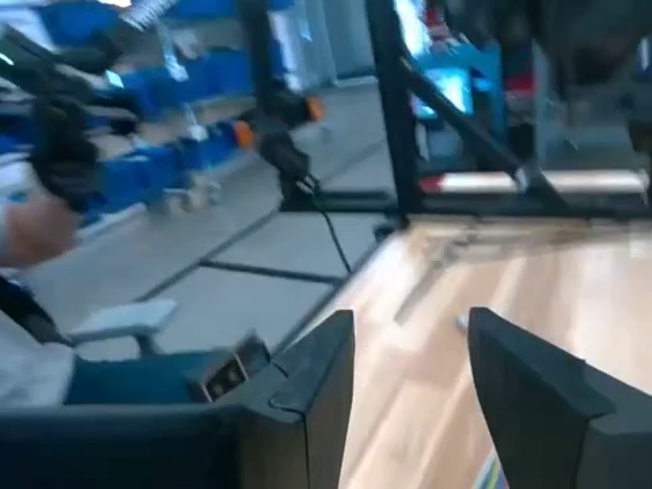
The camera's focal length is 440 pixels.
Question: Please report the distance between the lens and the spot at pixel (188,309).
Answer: 2.28 m

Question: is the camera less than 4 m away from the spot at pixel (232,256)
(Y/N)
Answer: Y

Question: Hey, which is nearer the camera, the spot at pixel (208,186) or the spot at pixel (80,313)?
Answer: the spot at pixel (80,313)

